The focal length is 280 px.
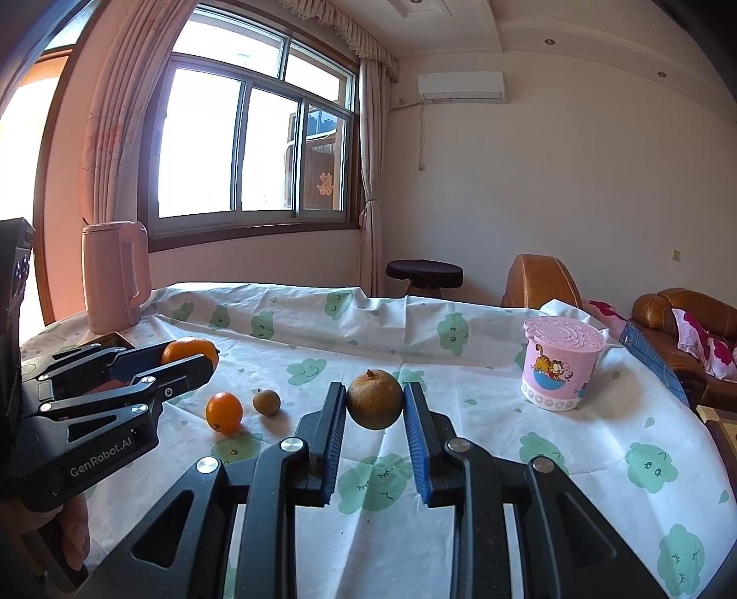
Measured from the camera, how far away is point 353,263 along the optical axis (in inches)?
95.39

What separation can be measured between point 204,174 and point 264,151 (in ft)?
1.562

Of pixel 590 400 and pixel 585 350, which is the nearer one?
pixel 585 350

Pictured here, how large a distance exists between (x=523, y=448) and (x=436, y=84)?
277.0cm

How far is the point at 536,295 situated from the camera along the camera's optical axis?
105.6 centimetres

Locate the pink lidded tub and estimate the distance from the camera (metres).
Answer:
[559,369], 0.241 metres

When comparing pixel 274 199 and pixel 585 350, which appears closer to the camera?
pixel 585 350

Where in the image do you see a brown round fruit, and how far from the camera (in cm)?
(376, 400), 11.0 cm

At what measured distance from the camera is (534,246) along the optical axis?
2.003 metres

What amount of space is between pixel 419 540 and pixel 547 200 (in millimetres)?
2459

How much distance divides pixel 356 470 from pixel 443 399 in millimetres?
134

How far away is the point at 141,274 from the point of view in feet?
1.315

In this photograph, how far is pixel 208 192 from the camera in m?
1.244

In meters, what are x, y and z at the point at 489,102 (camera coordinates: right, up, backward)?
(1.024, 1.871, -1.773)

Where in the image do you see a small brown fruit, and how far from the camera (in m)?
[266,402], 0.246 m

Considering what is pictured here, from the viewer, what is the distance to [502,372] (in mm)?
339

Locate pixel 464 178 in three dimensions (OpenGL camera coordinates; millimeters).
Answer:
(792, 1196, -2126)

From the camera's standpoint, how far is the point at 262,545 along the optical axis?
0.041 meters

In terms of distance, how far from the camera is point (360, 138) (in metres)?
2.025
